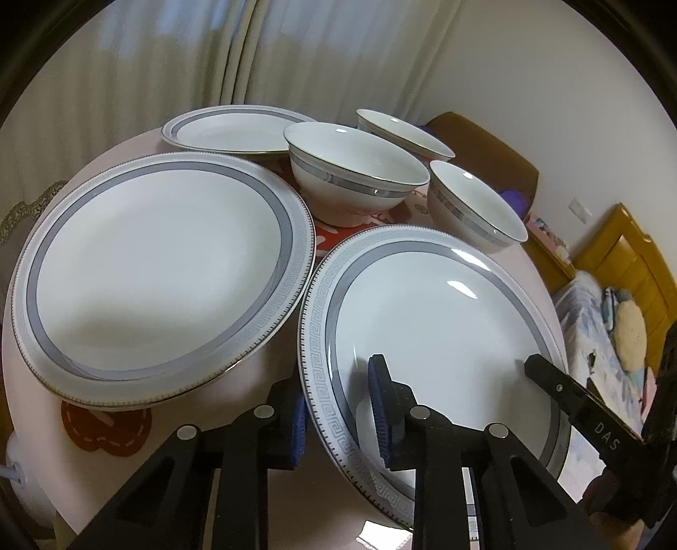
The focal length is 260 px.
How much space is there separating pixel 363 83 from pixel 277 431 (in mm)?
1368

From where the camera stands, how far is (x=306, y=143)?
197 millimetres

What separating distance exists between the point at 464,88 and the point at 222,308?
1.713 metres

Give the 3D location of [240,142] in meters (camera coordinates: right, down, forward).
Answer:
(-0.109, -0.166, 0.254)

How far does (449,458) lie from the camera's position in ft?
0.183

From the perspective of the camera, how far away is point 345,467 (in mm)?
81

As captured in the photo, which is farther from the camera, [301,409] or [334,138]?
[334,138]

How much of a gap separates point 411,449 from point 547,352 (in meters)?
0.180

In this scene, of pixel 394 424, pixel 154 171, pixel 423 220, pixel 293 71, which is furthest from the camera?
pixel 293 71

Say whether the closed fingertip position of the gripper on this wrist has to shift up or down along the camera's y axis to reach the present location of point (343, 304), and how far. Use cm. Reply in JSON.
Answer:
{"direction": "up", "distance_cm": 2.8}

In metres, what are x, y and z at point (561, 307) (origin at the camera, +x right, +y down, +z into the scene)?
(1.012, 0.074, 0.910)

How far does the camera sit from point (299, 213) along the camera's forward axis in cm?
17.3

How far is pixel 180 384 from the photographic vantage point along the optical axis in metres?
0.092

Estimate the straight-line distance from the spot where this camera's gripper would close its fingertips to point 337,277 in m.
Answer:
0.045

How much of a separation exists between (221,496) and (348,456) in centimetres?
5.2

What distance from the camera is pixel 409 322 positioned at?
0.171 m

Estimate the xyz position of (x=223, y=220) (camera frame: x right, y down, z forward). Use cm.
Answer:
(-7.8, -4.9, 16.8)

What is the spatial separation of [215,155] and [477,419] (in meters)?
0.265

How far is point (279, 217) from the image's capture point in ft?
0.564

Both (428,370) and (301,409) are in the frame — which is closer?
(301,409)

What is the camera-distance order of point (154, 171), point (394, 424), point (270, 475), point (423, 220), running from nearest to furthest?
point (394, 424) < point (270, 475) < point (154, 171) < point (423, 220)

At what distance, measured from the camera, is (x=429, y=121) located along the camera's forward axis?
4.438 ft

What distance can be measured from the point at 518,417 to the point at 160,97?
1.020m

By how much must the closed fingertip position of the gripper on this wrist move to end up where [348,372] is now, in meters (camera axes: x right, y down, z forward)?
(0.005, 0.006, 0.001)

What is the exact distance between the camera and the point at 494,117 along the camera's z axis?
109.0 centimetres

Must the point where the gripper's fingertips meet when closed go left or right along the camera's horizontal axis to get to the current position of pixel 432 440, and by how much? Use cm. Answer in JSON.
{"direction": "right", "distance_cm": 2.6}

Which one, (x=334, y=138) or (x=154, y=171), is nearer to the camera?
(x=154, y=171)
